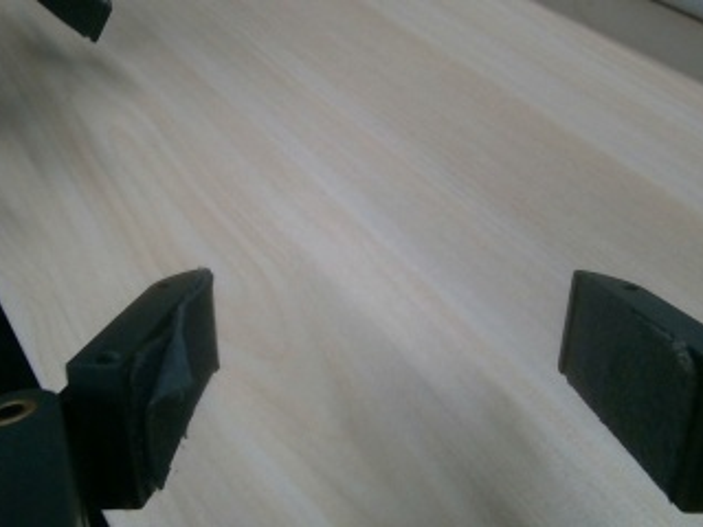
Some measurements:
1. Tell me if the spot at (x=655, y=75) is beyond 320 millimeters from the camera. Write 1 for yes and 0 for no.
0
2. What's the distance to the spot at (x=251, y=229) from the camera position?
about 167 millimeters
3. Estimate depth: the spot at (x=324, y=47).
about 207 millimeters
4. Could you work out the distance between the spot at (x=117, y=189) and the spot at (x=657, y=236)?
about 190 millimeters
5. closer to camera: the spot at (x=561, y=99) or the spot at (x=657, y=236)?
the spot at (x=657, y=236)
